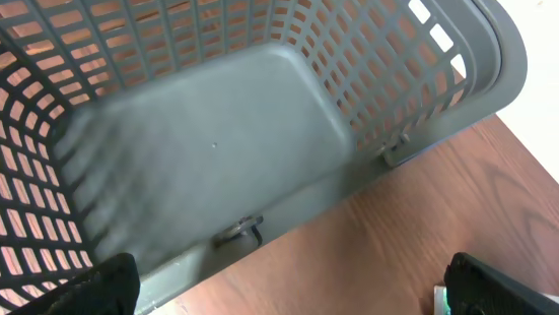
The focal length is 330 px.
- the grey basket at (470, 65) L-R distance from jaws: right by 6 in
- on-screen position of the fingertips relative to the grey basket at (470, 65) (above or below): below
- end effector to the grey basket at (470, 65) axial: 8 in
